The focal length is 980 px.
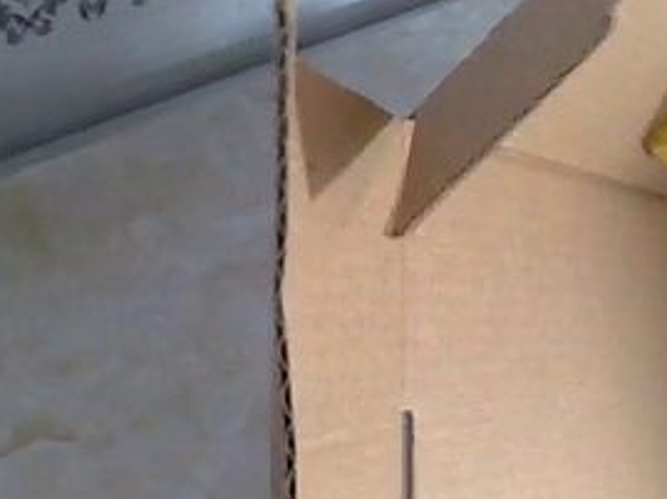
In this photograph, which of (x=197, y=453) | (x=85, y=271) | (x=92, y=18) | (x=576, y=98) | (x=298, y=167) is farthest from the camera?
(x=92, y=18)

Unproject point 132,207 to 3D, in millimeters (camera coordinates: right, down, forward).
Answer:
(-82, -17, 396)

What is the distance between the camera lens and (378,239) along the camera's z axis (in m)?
0.161

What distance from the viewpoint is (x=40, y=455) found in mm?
315

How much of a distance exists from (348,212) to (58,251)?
0.807 ft

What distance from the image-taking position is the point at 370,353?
0.513 feet

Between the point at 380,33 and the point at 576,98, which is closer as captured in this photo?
the point at 576,98

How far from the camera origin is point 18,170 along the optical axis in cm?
40.1

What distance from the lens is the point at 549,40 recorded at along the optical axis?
186mm

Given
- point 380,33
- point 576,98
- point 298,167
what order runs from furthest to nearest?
point 380,33 > point 576,98 > point 298,167

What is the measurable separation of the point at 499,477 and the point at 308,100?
8.3 cm

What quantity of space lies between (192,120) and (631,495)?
0.276 meters

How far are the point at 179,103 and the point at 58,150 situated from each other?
0.208 ft

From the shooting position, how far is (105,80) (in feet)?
1.454

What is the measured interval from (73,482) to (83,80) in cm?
19.7

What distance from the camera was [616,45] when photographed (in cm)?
20.1

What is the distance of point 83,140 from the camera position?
1.387 ft

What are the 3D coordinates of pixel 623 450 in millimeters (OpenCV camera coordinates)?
(66, 46, 223)

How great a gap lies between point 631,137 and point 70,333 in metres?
0.210

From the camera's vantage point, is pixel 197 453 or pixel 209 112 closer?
pixel 197 453

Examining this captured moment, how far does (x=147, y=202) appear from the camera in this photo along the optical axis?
40.0cm

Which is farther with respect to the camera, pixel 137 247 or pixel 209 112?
pixel 209 112

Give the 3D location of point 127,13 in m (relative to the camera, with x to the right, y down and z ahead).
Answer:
(-0.090, -0.103, 0.428)
